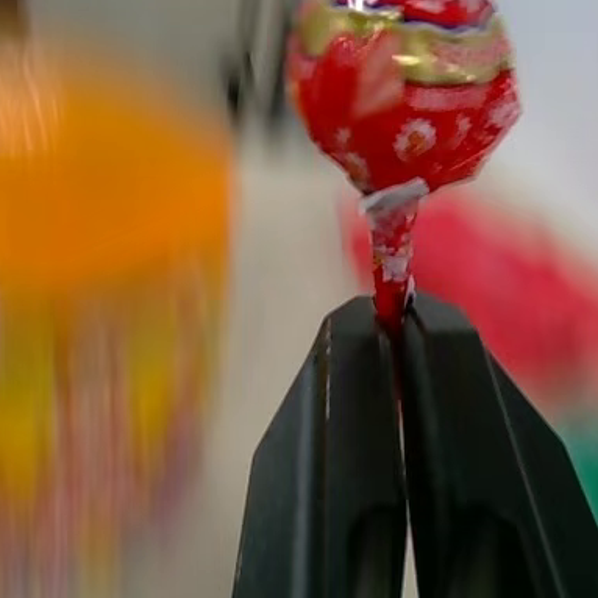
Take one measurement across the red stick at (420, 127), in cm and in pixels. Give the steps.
True size ≈ 2.6 cm
Edge pixels: (334, 162), (514, 90)
Apparent size = √((514 - 334)² + (162 - 90)²) = 194 px
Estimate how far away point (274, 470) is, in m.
0.06
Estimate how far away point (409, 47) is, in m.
0.07
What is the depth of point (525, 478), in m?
0.06
